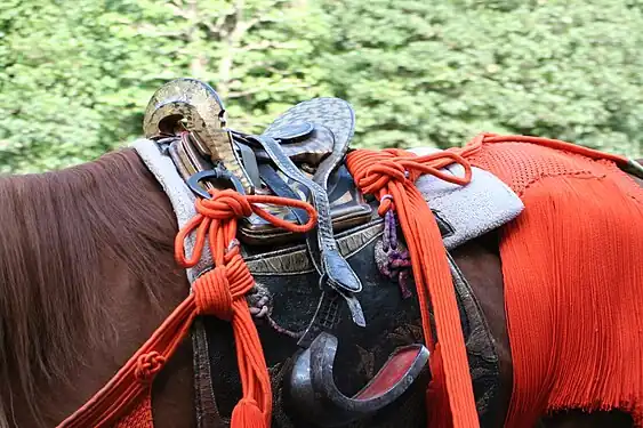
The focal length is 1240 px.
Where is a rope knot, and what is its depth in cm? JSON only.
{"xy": [224, 206], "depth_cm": 227.5}
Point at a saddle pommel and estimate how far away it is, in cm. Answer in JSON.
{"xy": [195, 121], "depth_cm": 241.6}
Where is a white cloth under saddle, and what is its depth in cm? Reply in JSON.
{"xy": [440, 198], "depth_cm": 257.1}
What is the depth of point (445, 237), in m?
2.512
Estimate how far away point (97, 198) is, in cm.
231.3
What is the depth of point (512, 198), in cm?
256.5
